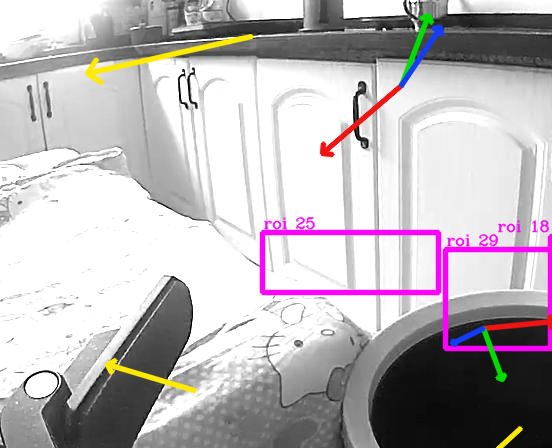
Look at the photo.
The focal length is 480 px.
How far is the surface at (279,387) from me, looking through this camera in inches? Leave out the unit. 11.4
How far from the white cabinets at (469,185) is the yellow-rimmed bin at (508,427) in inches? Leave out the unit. 16.6
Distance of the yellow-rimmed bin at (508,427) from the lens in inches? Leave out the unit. 17.0
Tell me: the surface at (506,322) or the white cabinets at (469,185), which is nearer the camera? surface at (506,322)
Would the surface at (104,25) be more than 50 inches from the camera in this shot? yes
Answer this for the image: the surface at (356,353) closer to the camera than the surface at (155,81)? yes
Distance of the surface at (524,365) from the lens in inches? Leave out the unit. 16.0
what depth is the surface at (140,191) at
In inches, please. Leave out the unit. 24.9
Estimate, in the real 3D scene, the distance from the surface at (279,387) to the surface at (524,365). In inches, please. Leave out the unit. 10.2
